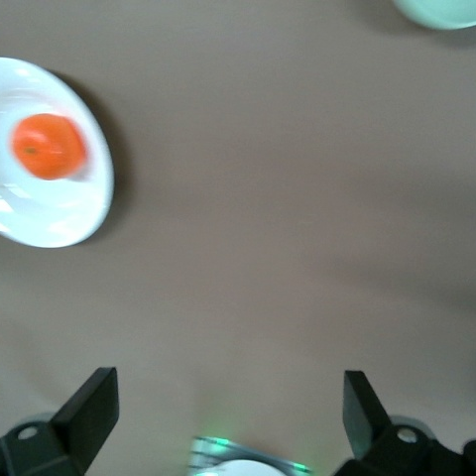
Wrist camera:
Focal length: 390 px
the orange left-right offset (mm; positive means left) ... +214
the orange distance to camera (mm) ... 412
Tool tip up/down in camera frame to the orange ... up
